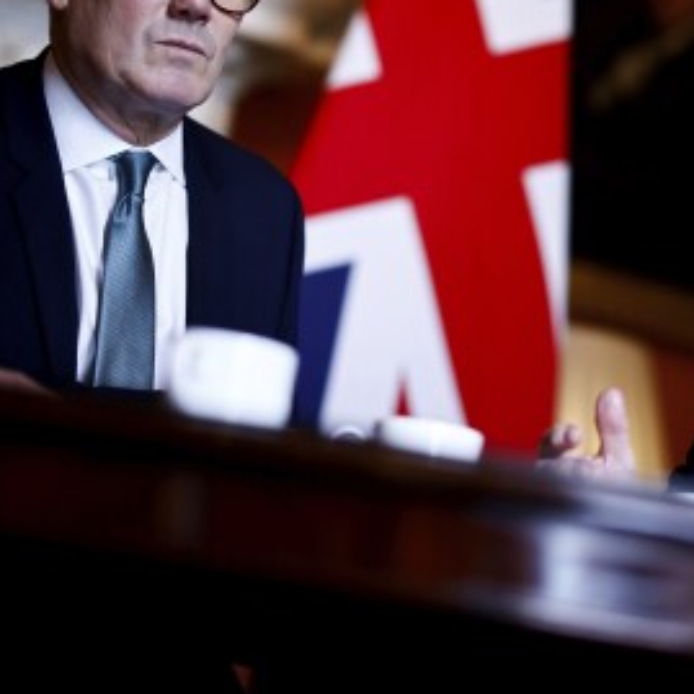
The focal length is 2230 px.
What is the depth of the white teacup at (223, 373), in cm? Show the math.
Edge pixels: (165, 367), (294, 387)
True span ≈ 10.3 cm
Span in the image = sqrt((294 - 165)^2 + (387 - 367)^2) = 131 px
Distance = focal length * true span / span in the image = 2230 * 10.3 / 131 = 175.3 cm
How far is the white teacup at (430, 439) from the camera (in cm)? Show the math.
Edge pixels: (376, 429), (483, 446)
True span ≈ 9.8 cm
Span in the image = sqrt((483 - 376)^2 + (446 - 429)^2) = 108 px
Distance = focal length * true span / span in the image = 2230 * 9.8 / 108 = 202.4 cm
